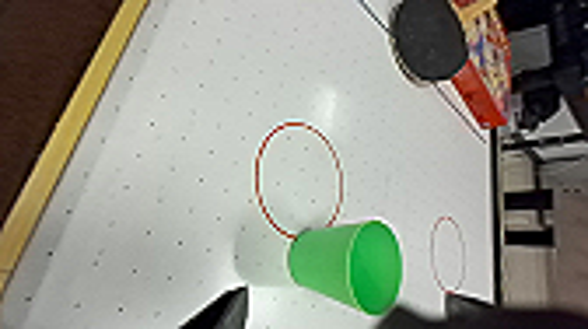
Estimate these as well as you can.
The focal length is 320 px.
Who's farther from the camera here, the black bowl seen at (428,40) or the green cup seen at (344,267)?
The black bowl.

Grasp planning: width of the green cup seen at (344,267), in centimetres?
Approx. 5.9 centimetres.

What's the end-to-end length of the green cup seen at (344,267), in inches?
Approx. 4.0 inches.

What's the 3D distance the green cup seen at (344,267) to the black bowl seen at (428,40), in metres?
Approx. 0.420 metres.

